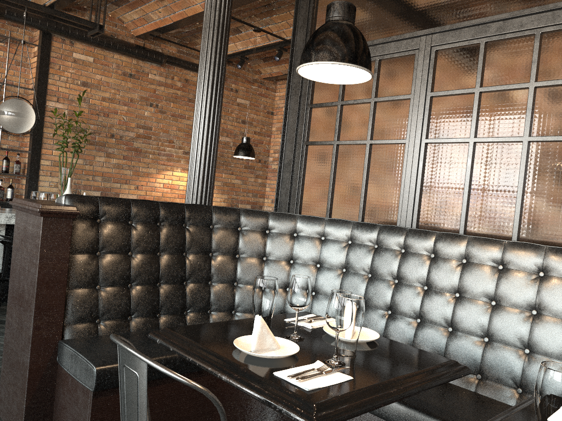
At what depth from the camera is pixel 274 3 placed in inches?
236

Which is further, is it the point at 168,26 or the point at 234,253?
the point at 168,26

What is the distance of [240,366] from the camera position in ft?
4.99

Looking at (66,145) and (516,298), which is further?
(66,145)

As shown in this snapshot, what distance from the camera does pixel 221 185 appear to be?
8.57 metres

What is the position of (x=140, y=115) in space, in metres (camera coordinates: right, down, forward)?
(-2.15, -1.44, 7.42)

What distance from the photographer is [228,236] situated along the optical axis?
3.06 metres

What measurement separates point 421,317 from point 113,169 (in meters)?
5.79

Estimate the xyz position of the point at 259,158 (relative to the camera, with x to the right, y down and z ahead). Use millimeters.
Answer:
(-396, -982, 9119)

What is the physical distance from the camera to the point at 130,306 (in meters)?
2.64

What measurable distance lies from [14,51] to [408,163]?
19.1ft

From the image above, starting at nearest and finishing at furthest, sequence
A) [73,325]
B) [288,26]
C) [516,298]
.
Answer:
[516,298] < [73,325] < [288,26]

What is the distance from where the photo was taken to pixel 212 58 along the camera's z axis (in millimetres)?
3511

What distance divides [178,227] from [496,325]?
179 cm

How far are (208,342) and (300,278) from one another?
41cm

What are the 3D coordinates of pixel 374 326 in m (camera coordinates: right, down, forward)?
(0.52, 0.65, 2.70)

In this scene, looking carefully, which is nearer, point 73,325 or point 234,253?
point 73,325

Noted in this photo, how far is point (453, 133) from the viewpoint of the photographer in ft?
9.94

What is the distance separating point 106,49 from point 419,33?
5.03 m

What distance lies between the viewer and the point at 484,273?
7.71 ft

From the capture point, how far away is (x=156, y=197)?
25.3 feet

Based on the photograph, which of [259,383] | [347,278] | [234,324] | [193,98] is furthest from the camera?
[193,98]

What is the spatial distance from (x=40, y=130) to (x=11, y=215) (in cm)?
230
